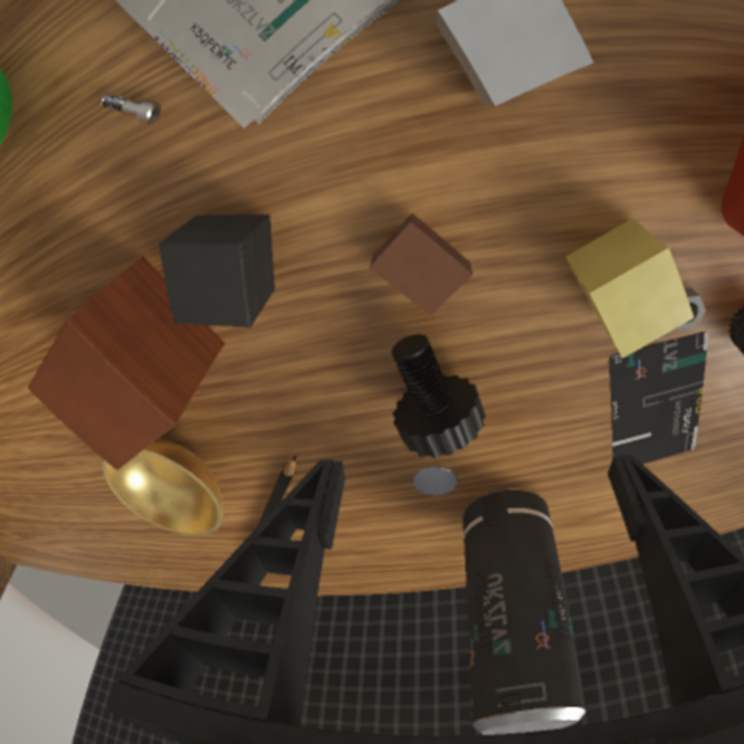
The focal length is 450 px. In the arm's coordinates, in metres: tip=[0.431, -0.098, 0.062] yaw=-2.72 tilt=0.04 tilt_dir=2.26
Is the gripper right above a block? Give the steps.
Block: pixel (420, 264)
Where the gripper would land: (459, 288)
Gap right in the picture ≈ -0.015 m
Gap up in the picture ≈ 0.015 m
Picture right, in the arm's axes = (cos(yaw), sin(yaw)) = (cos(-2.72), sin(-2.72)) = (-0.912, -0.409)
Picture up, in the arm's axes = (-sin(yaw), cos(yaw)) = (0.409, -0.912)
Move = gap right × picture right + gap up × picture up = -0.015 × (-0.912, -0.409) + 0.015 × (0.409, -0.912) = (0.020, -0.008) m
Target = tip + move = (0.431, -0.098) + (0.020, -0.008) = (0.451, -0.106) m
Distance to move = √(0.020² + (-0.008)²) = 0.022 m
Lined up (within 0.02 m)? 0.022 ≥ 0.02, so no
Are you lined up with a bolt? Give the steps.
Bolt: pixel (434, 406)
Where the gripper would land: (459, 288)
Gap right in the picture ≈ -0.011 m
Gap up in the picture ≈ -0.041 m
Picture right, in the arm's axes = (cos(yaw), sin(yaw)) = (cos(-2.72), sin(-2.72)) = (-0.912, -0.409)
Picture up, in the arm's axes = (-sin(yaw), cos(yaw)) = (0.409, -0.912)
Move = gap right × picture right + gap up × picture up = -0.011 × (-0.912, -0.409) + (-0.041) × (0.409, -0.912) = (-0.007, 0.042) m
Target = tip + move = (0.431, -0.098) + (-0.007, 0.042) = (0.424, -0.056) m
Distance to move = √((-0.007)² + 0.042²) = 0.043 m
Lined up (within 0.02 m)? 0.043 ≥ 0.02, so no
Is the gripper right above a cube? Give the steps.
Cube: pixel (512, 44)
Where the gripper would land: (459, 288)
Gap right in the picture ≈ 0.012 m
Gap up in the picture ≈ 0.092 m
Picture right, in the arm's axes = (cos(yaw), sin(yaw)) = (cos(-2.72), sin(-2.72)) = (-0.912, -0.409)
Picture up, in the arm's axes = (-sin(yaw), cos(yaw)) = (0.409, -0.912)
Move = gap right × picture right + gap up × picture up = 0.012 × (-0.912, -0.409) + 0.092 × (0.409, -0.912) = (0.027, -0.089) m
Target = tip + move = (0.431, -0.098) + (0.027, -0.089) = (0.458, -0.187) m
Distance to move = √(0.027² + (-0.089)²) = 0.093 m
Lined up (within 0.02 m)? 0.093 ≥ 0.02, so no
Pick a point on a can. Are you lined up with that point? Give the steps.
Can: pixel (518, 617)
Where the gripper would land: (459, 288)
Gap right in the picture ≈ 0.028 m
Gap up in the picture ≈ -0.122 m
Picture right, in the arm's axes = (cos(yaw), sin(yaw)) = (cos(-2.72), sin(-2.72)) = (-0.912, -0.409)
Picture up, in the arm's axes = (-sin(yaw), cos(yaw)) = (0.409, -0.912)
Move = gap right × picture right + gap up × picture up = 0.028 × (-0.912, -0.409) + (-0.122) × (0.409, -0.912) = (-0.075, 0.100) m
Target = tip + move = (0.431, -0.098) + (-0.075, 0.100) = (0.356, 0.002) m
Distance to move = √((-0.075)² + 0.100²) = 0.125 m
Lined up (within 0.02 m)? 0.125 ≥ 0.02, so no
